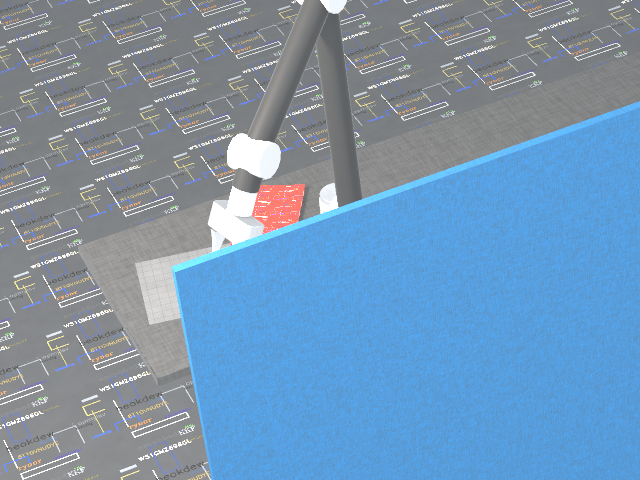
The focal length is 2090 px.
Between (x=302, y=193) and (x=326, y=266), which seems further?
(x=302, y=193)

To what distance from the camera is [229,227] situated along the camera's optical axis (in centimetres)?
430.8

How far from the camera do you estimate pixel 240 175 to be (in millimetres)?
4270

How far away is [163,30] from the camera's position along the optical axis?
7061 mm

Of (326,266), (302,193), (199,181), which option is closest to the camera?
(326,266)

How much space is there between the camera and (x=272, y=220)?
5047 mm

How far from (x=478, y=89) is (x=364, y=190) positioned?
154.8 cm

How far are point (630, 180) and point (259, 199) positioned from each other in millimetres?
1080

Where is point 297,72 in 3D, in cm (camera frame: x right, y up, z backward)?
(-4.7, 34.6, -431.2)

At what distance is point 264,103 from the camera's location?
4290 mm

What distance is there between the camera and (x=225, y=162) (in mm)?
6414

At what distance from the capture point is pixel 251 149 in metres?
4.243

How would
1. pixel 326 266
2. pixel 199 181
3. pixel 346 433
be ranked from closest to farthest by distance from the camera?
pixel 326 266 < pixel 346 433 < pixel 199 181

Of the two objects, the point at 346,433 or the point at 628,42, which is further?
the point at 628,42

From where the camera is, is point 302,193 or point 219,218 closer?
point 219,218

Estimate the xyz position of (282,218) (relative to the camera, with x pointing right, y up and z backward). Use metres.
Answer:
(-0.091, 0.052, -5.049)

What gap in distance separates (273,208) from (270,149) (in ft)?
2.766

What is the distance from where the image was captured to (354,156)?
4.637 metres

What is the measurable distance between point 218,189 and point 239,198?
202.8 cm

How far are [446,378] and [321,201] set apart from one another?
0.659m

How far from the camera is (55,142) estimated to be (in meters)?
6.597

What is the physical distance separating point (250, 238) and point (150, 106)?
2.496 m

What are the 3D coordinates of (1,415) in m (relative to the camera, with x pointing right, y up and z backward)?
(-0.855, -0.471, -5.596)
